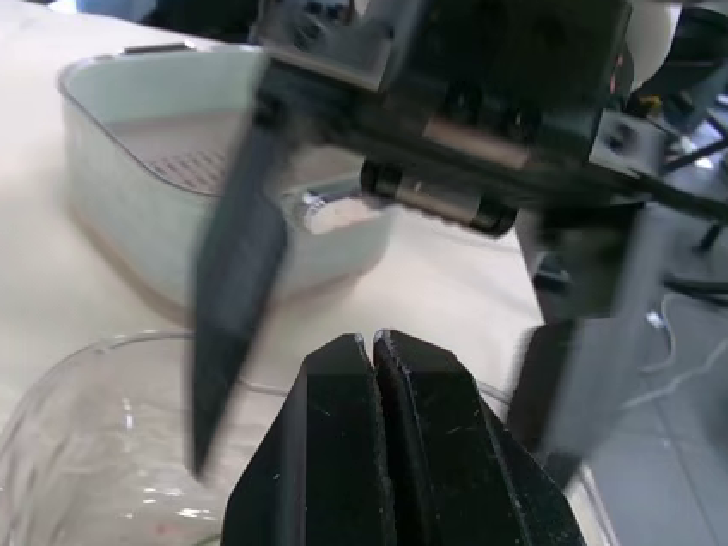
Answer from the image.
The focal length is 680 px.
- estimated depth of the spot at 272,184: 12.9 cm
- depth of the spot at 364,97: 12.8 cm
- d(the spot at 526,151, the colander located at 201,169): 27.9 cm
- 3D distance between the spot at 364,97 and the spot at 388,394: 6.8 cm
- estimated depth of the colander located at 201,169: 37.4 cm
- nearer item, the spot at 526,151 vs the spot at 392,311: the spot at 526,151
